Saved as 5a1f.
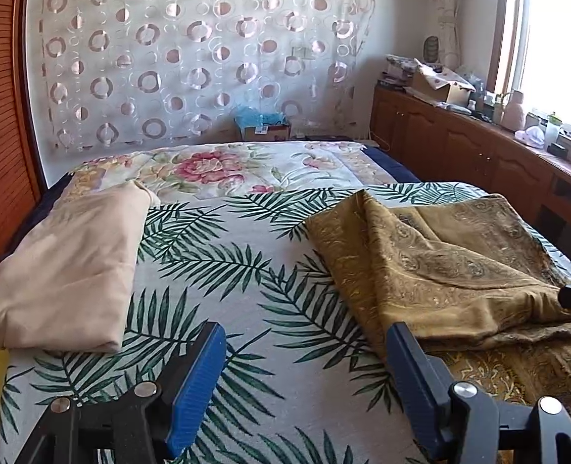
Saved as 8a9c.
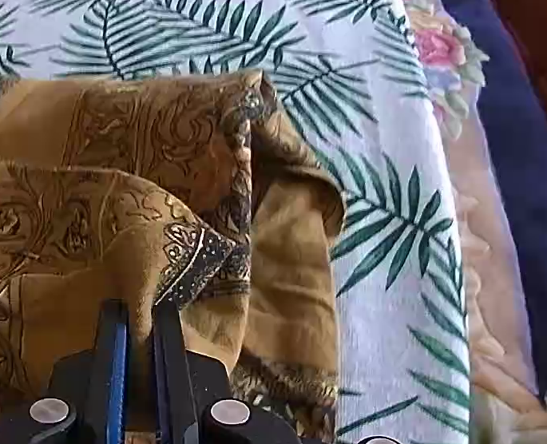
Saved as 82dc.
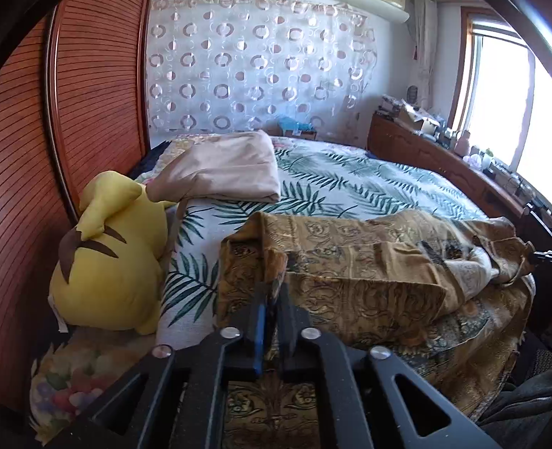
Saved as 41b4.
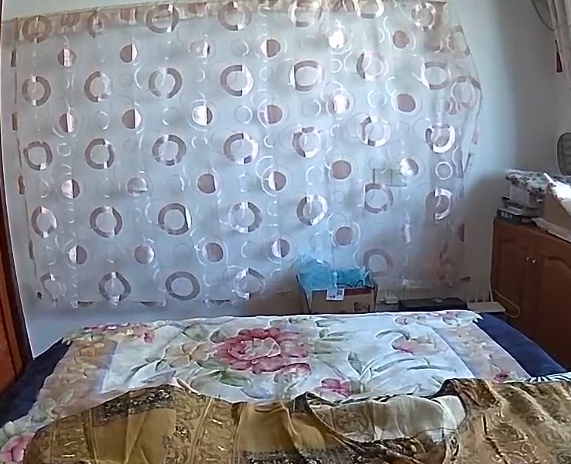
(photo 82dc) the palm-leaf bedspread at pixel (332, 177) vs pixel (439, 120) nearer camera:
The palm-leaf bedspread at pixel (332, 177).
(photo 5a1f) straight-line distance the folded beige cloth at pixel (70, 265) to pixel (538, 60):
2098 mm.
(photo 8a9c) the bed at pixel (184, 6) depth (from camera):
312 mm.
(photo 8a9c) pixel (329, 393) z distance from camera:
151 mm.
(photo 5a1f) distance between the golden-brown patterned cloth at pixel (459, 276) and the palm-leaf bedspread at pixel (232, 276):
199 mm.
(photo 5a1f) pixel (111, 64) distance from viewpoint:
1421 mm.
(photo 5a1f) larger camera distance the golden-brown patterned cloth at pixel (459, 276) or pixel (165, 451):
The golden-brown patterned cloth at pixel (459, 276).
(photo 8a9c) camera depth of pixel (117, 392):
79 mm.
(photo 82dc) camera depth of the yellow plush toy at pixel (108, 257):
278 mm.
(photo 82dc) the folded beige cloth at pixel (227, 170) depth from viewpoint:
272 mm.
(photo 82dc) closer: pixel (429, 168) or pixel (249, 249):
Pixel (249, 249).
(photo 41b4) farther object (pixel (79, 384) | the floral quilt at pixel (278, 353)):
The floral quilt at pixel (278, 353).
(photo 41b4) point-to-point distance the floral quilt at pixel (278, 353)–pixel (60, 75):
1564 mm.
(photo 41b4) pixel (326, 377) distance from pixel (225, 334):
369 mm.
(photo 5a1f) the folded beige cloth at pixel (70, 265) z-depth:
215 mm.
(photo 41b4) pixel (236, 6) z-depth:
1911 mm.
